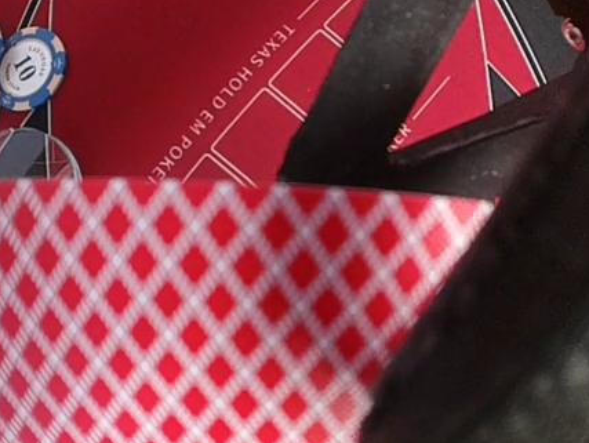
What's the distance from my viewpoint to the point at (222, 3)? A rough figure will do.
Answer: 19 centimeters
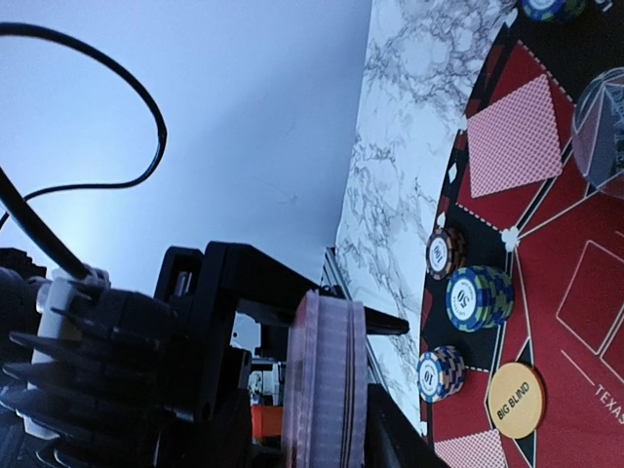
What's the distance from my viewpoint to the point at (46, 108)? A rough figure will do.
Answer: 51 centimeters
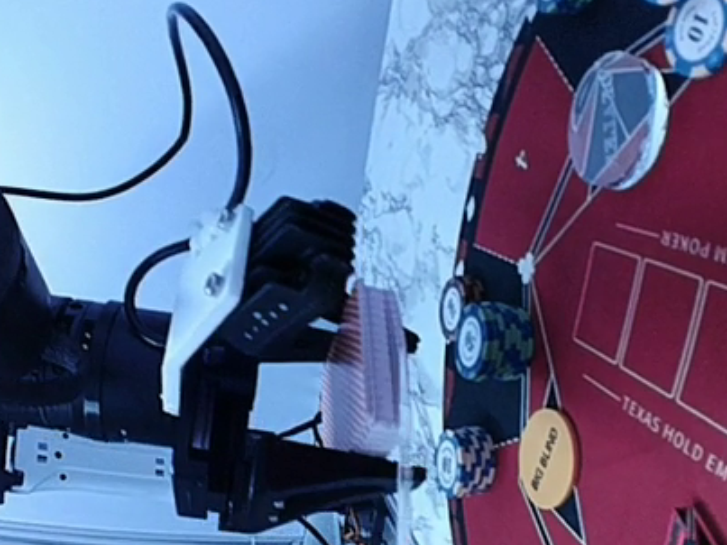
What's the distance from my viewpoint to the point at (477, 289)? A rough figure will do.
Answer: 37 centimeters
